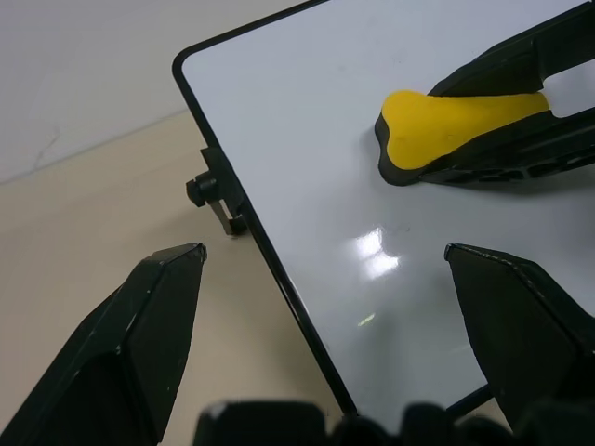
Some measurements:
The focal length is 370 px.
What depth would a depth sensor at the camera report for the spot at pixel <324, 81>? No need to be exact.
Approximately 7 inches
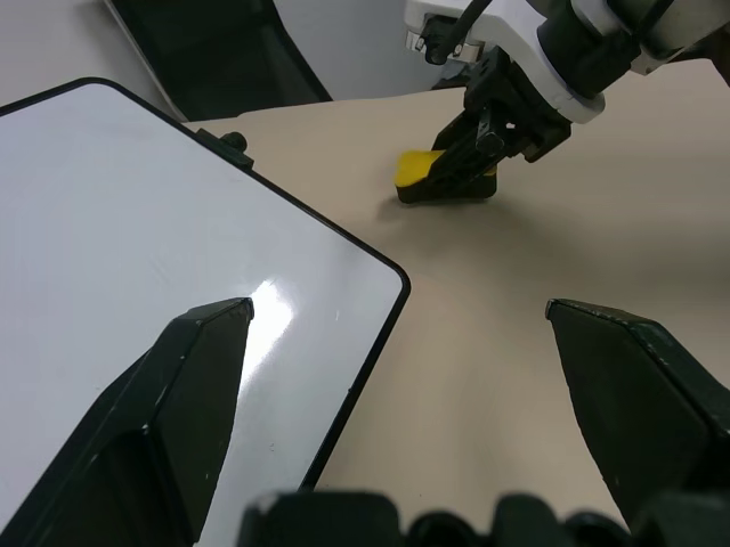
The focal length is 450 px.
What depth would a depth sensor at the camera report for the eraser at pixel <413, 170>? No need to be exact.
Approximately 14 inches
